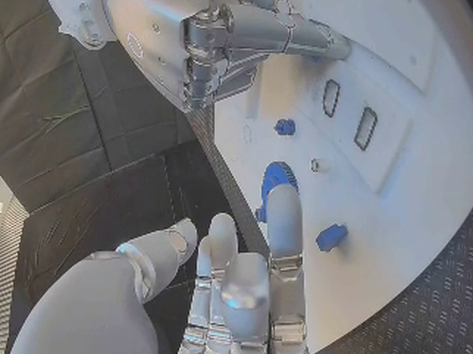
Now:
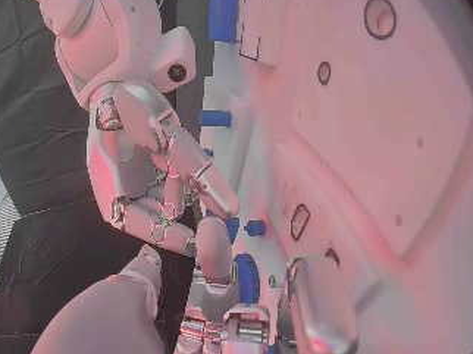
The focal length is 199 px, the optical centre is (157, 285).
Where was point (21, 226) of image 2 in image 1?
[31, 223]
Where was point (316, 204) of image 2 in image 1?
[343, 74]
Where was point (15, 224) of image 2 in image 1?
[25, 222]
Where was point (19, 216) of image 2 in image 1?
[28, 214]
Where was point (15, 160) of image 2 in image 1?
[16, 159]
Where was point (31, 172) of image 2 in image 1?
[34, 166]
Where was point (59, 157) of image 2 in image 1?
[60, 144]
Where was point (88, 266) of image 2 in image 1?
[105, 243]
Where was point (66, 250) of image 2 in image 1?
[80, 233]
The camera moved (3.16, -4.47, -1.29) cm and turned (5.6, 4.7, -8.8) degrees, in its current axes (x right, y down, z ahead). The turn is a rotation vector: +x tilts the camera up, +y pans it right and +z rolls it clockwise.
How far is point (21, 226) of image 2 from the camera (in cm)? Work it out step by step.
In image 1: (31, 223)
Lens distortion: too large to triangulate
Depth ≈ 126.6 cm
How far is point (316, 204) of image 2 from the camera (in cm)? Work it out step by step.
In image 1: (343, 74)
Lens distortion: too large to triangulate
Depth ≈ 10.3 cm
